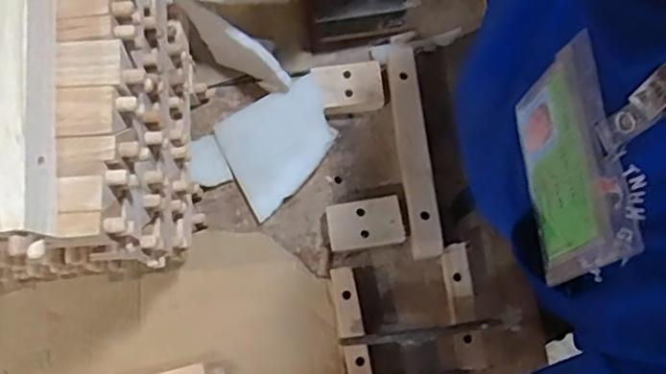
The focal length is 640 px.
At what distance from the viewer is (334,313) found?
0.68 m

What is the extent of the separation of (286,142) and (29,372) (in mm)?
361

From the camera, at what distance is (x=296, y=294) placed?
2.241 ft

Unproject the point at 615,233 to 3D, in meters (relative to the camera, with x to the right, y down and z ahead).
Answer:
(0.120, 0.020, 0.272)

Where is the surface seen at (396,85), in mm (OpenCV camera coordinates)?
(68, -109, 685)

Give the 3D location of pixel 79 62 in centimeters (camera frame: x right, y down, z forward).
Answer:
(-17.6, -8.6, 44.3)

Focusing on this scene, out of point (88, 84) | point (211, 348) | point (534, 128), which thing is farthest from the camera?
point (211, 348)

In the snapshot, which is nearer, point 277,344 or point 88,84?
point 88,84

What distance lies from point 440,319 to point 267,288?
18.9 cm

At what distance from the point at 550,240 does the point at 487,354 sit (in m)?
0.37

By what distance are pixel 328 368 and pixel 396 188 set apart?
0.20 meters

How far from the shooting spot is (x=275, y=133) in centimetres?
69.2

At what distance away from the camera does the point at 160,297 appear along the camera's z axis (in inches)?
26.82

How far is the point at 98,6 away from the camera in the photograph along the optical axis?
17.76 inches

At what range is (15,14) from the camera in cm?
40.7

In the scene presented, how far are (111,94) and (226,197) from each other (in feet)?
0.90

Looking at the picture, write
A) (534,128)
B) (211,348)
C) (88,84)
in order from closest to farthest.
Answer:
(534,128), (88,84), (211,348)

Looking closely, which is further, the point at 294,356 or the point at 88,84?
the point at 294,356

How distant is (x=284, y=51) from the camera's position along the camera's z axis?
729 millimetres

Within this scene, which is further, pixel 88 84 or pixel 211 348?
pixel 211 348

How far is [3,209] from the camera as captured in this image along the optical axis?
1.256ft

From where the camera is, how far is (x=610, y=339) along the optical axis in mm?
263

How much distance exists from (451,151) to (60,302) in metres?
0.46
